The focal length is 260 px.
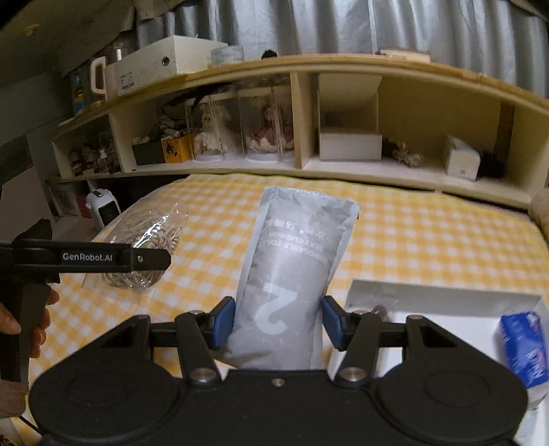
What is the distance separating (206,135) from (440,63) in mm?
806

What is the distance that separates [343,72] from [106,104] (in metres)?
0.809

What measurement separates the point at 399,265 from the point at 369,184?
27.4 cm

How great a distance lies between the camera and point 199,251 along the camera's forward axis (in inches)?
17.22

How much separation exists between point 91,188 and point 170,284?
983mm

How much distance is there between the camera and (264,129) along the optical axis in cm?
69.2

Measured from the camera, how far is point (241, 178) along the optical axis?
25.64 inches

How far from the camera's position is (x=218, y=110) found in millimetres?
692

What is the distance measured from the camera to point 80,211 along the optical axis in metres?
1.149

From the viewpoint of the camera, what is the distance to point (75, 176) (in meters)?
1.017

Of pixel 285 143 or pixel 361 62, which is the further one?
pixel 285 143

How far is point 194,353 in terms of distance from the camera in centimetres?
6.4

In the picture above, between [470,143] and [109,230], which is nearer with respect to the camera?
[109,230]

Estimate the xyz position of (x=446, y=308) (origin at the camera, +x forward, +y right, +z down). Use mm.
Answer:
(282, 225, 96)

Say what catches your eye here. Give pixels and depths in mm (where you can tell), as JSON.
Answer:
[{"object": "white heater", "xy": [103, 209], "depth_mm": 724}, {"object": "white box", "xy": [443, 295], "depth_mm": 277}, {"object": "blue packet", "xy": [525, 342]}]

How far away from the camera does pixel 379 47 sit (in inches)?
24.05

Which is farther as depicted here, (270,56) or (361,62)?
(270,56)

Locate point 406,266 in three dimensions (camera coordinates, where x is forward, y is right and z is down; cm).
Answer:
(37.0, 20.1, 4.6)
